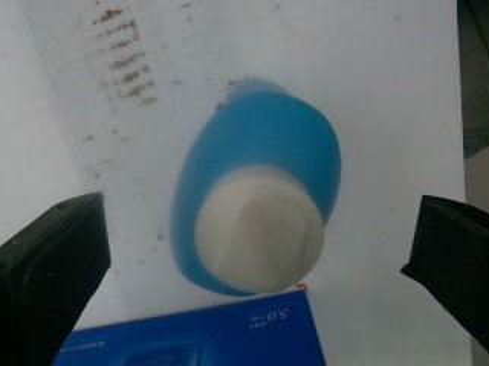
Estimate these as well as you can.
Find the true width of the white cap at x=259, y=224.
approx. 0.032 m
How far does the light blue bottle at x=259, y=182 lie from the point of view of this shot?
approx. 0.081 m
